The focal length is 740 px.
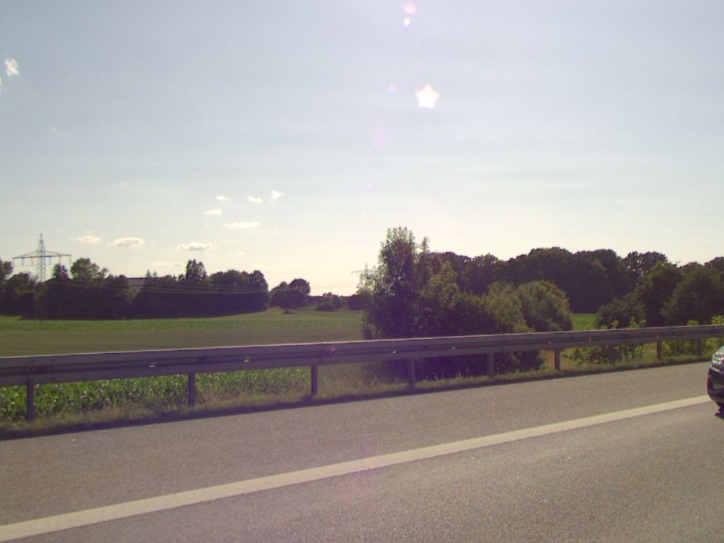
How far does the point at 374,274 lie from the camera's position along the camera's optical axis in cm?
4294

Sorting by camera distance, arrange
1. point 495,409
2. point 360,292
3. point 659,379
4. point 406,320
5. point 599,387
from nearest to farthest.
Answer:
point 495,409, point 599,387, point 659,379, point 406,320, point 360,292

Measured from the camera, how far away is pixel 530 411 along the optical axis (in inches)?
358

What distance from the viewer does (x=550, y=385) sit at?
11628 mm

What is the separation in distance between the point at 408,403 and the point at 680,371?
6779 millimetres

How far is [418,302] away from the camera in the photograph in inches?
1656

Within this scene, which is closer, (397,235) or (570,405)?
(570,405)

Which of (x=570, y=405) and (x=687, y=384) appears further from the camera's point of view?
(x=687, y=384)

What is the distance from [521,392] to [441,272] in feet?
107

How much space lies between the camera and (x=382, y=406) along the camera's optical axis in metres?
9.40

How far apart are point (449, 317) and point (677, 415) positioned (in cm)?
3415

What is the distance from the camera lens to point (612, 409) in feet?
30.6

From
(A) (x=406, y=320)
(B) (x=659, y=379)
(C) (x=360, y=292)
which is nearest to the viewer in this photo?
(B) (x=659, y=379)

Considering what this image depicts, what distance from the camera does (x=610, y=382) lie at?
1203cm

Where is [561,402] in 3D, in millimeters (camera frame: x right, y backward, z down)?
(2652, -9801, 1675)

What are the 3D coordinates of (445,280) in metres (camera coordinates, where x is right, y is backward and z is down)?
(4.98, -43.63, 0.47)

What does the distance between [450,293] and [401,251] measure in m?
3.63

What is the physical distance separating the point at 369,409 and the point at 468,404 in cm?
139

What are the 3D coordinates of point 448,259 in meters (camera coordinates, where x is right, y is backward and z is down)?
(5.55, -46.95, -0.74)

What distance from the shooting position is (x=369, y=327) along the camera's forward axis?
1703 inches

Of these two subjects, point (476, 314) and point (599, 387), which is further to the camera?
point (476, 314)

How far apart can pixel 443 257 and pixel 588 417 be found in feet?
126

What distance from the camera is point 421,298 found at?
45.9m
